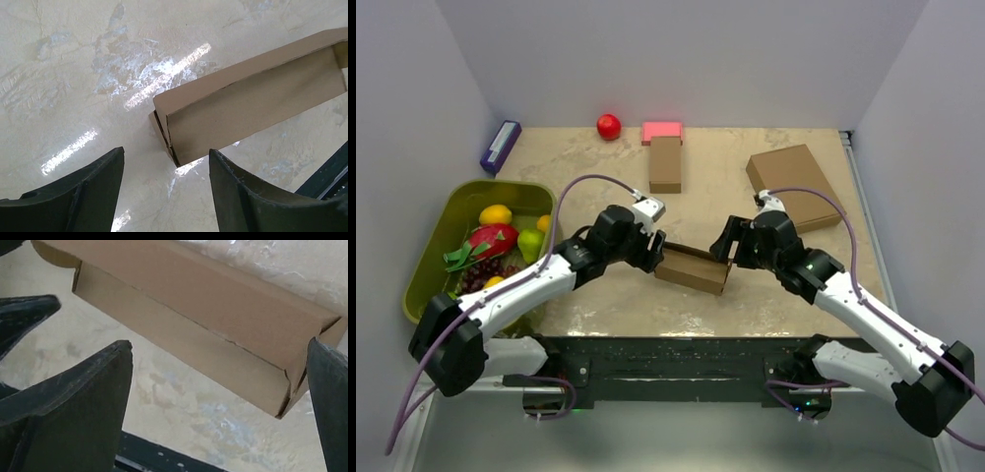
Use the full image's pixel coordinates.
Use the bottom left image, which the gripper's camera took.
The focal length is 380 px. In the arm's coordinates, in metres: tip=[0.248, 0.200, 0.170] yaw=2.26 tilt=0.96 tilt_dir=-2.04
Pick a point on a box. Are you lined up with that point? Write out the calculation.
Box: at (195, 307)
Where the gripper would land if lowered vertically: (248, 340)
Gap right in the image ≈ -0.031 m
Gap up in the image ≈ 0.015 m
Image right, in the arm's axes = (cos(yaw), sin(yaw)) = (cos(2.26), sin(2.26)) = (-0.636, 0.772)
Image up, in the arm's axes = (-sin(yaw), cos(yaw)) = (-0.772, -0.636)
Move = gap right × image right + gap up × image up = -0.031 × (-0.636, 0.772) + 0.015 × (-0.772, -0.636) = (0.008, -0.033) m
New position = tip + move = (0.248, 0.200) + (0.008, -0.033) = (0.256, 0.167) m
Length of the move = √(0.008² + (-0.033)²) = 0.034 m
Lined up (within 0.02 m)? 0.034 ≥ 0.02, so no
